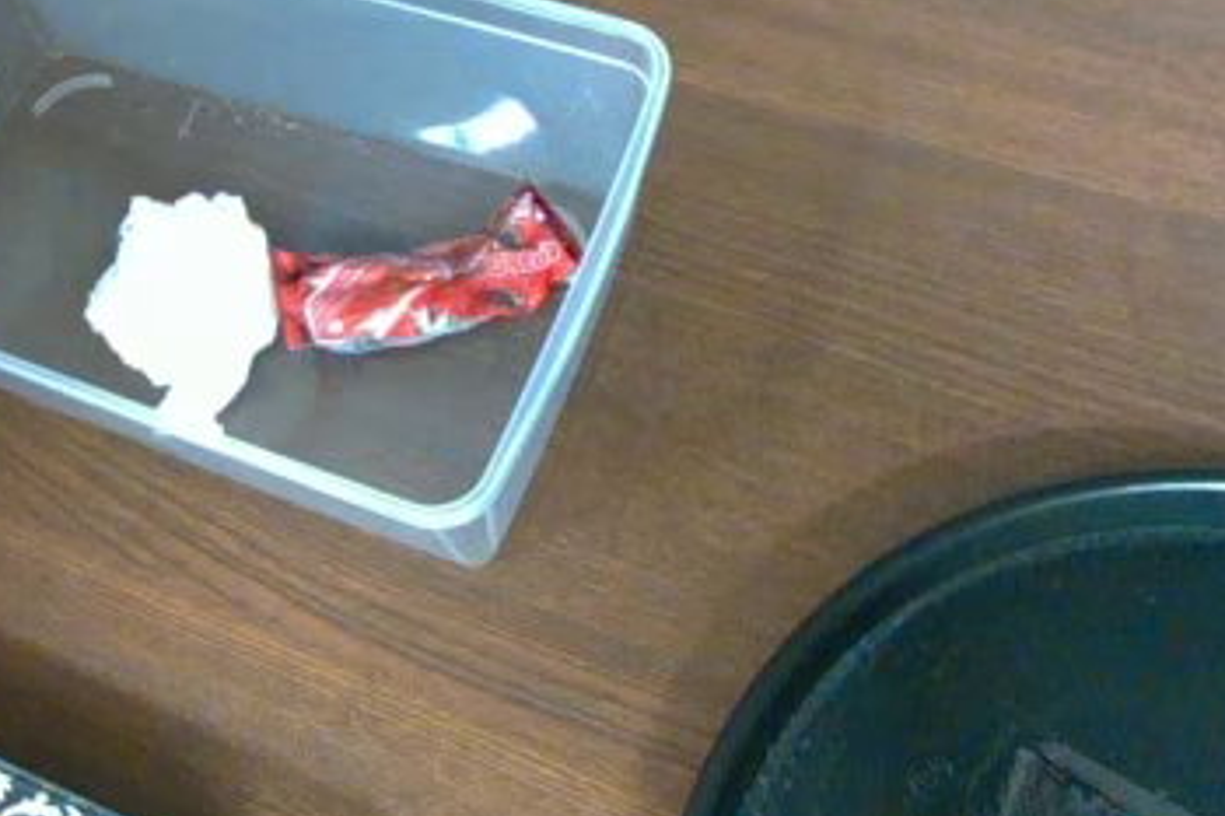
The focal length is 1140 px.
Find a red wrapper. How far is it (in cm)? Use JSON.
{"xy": [390, 299], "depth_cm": 43.2}
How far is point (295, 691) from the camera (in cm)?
40.7
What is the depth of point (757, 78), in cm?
48.5
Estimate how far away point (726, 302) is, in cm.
44.7
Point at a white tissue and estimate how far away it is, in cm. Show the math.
Pixel: (180, 313)
Edges: (154, 380), (233, 197)
Apparent span = √((233 − 154)² + (380 − 197)²) = 199 px
Actual span ≈ 7.8 cm
Depth = focal length × actual span ÷ apparent span = 1140 × 7.8 ÷ 199 = 44.7 cm
